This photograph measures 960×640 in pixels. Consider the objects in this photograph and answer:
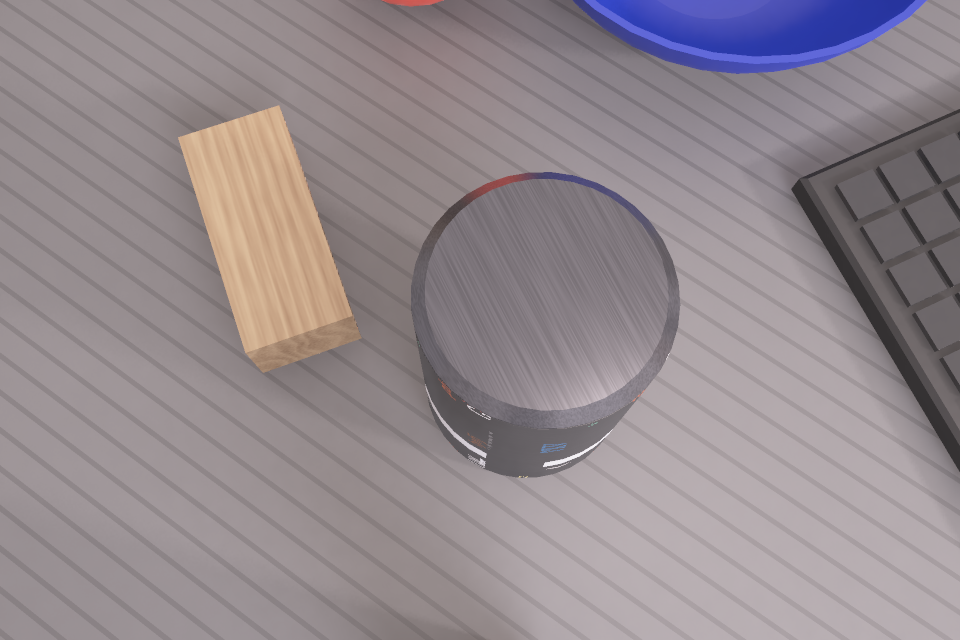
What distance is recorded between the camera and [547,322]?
25.5 cm

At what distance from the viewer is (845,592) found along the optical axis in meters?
0.34

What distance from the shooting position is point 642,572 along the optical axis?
0.34 metres

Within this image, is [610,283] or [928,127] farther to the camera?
[928,127]

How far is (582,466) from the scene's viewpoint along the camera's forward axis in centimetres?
35.4

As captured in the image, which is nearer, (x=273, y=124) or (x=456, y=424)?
(x=456, y=424)

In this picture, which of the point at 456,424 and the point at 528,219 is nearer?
the point at 528,219

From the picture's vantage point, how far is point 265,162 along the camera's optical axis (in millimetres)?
355

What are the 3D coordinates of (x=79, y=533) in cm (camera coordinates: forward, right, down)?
(34.5, -14.5, 7.7)

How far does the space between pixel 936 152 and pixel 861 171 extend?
0.03 metres

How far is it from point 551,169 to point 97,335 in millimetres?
190

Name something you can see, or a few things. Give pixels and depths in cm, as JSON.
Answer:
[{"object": "block", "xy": [268, 240], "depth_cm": 34.6}]

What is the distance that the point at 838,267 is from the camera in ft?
1.23

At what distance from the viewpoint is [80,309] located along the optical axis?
14.53 inches

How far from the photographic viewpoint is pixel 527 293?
25.7 cm

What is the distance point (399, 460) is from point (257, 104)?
160 mm

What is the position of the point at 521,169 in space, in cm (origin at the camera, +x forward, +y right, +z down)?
(38.9, 1.7, -6.1)

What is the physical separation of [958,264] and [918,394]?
52mm
